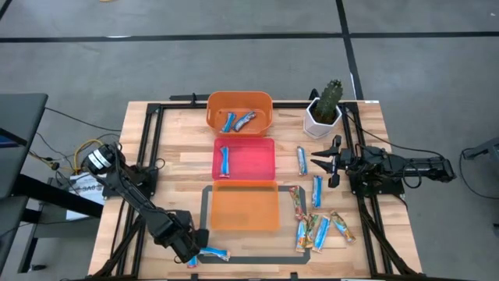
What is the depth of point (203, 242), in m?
0.836
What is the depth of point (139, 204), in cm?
66.8
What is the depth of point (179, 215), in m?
0.875
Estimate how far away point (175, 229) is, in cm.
76.2
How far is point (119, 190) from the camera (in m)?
0.641
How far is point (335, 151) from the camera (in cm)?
87.9
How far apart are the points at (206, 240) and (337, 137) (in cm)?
57.7
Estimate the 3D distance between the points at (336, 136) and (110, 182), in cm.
72.3
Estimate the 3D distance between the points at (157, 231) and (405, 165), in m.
0.822
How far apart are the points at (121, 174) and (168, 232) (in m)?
0.211
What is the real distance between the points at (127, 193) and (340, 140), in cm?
69.8
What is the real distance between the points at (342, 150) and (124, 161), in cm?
66.9
